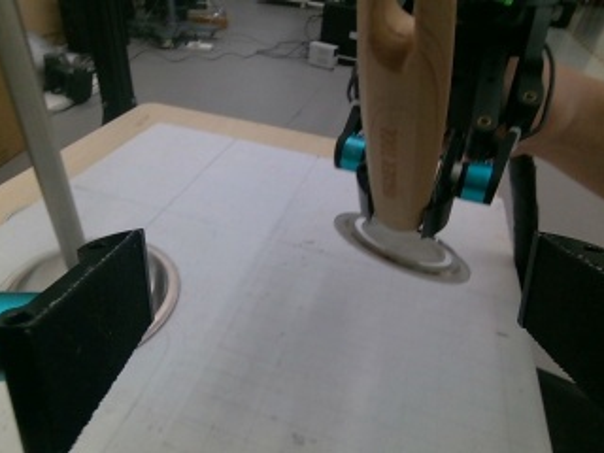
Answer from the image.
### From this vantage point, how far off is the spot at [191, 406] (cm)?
27.3 cm.

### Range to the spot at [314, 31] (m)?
3.586 m.

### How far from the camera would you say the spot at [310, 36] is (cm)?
348.3 cm.

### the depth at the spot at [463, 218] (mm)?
490 mm.

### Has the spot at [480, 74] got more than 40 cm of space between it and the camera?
Nope.

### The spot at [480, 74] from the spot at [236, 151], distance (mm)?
413 mm.

